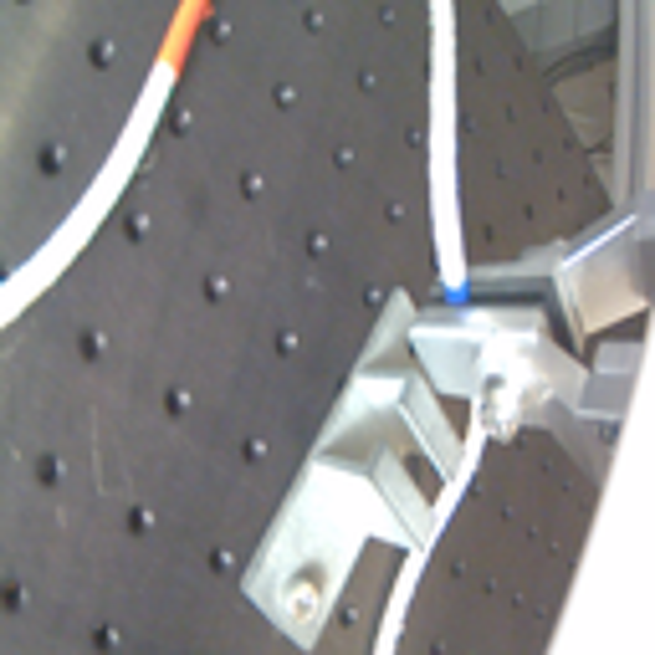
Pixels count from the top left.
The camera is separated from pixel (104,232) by 124 millimetres.
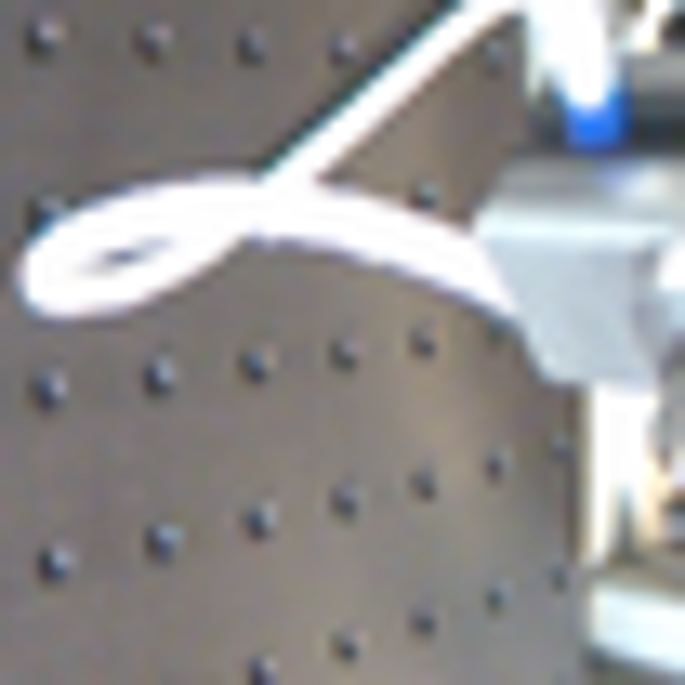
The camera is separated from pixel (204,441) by 283 millimetres.
